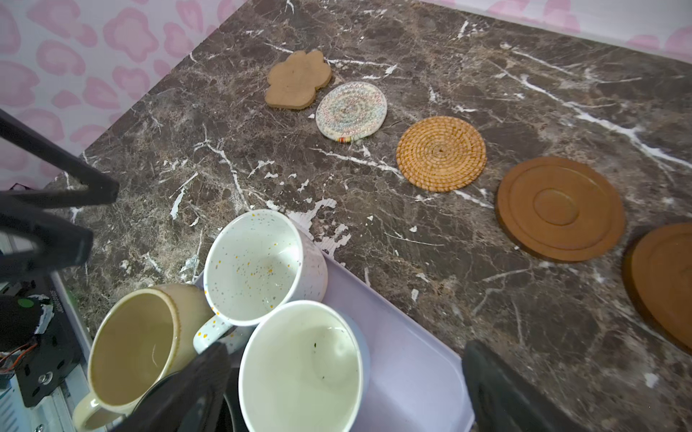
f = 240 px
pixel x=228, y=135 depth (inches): 16.0
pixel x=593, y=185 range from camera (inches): 9.8
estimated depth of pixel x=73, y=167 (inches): 6.0
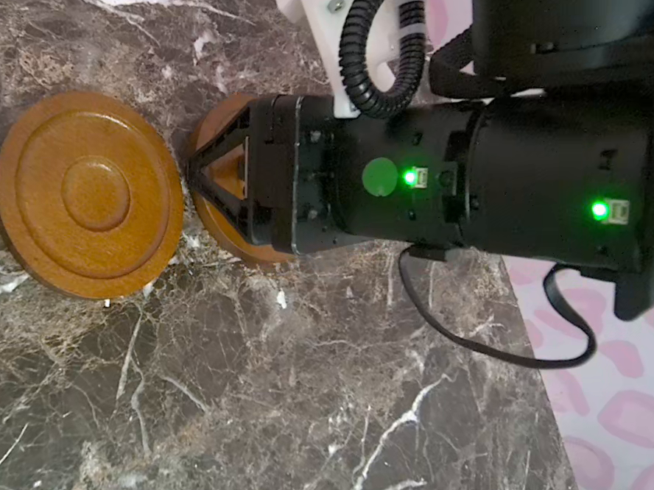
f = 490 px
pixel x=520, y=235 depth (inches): 8.0
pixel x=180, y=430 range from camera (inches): 10.7
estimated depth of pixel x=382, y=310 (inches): 16.6
